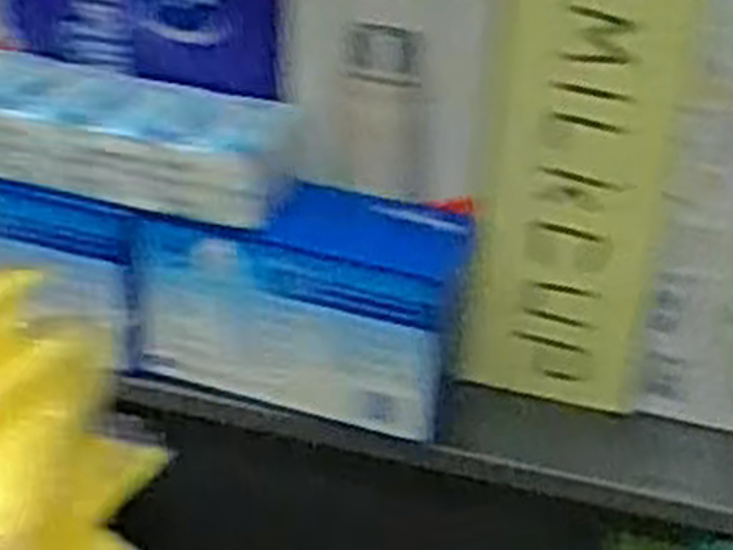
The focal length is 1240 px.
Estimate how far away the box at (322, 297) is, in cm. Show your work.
Opposite edges: (131, 254), (453, 327)
Real span: about 19.5 cm
Span in pixels = sqrt((453 - 131)^2 + (327 - 254)^2) = 330 px
Distance = focal length * real span / span in pixels = 1240 * 19.5 / 330 = 73.3 cm
